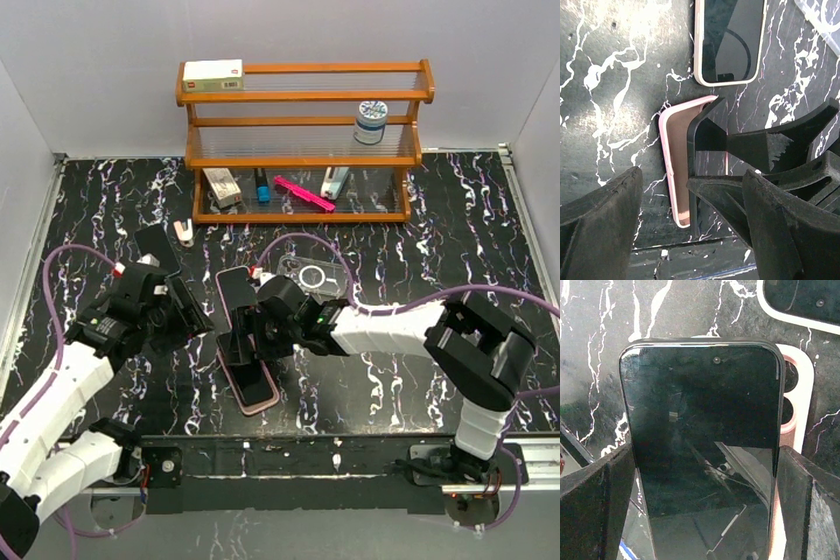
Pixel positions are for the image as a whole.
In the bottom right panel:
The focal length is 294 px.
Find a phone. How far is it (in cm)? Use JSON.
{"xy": [701, 447], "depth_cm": 13.6}
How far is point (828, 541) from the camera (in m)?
0.08
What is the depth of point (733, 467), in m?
0.14
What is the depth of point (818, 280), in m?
0.12
